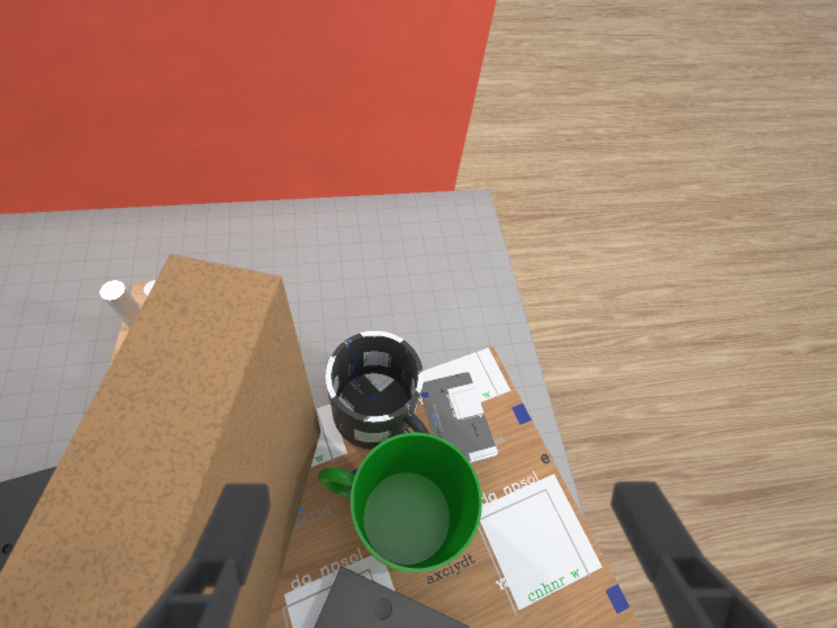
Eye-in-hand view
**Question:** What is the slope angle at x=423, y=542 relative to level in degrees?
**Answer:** ~0 deg.

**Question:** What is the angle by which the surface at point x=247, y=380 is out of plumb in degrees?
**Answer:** ~2 deg.

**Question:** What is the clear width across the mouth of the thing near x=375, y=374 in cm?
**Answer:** ~7.0 cm.

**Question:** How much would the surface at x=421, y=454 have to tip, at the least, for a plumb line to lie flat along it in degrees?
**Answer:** ~4 deg.

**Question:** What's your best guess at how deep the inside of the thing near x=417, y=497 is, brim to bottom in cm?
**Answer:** ~9.4 cm.

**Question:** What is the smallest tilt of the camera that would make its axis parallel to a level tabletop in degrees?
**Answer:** ~60 deg.

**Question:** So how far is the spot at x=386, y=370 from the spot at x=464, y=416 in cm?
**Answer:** ~8.7 cm.

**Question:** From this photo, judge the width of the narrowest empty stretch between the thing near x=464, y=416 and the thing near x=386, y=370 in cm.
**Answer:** ~0.9 cm.

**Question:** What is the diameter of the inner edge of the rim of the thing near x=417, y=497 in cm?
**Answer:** ~8.8 cm.

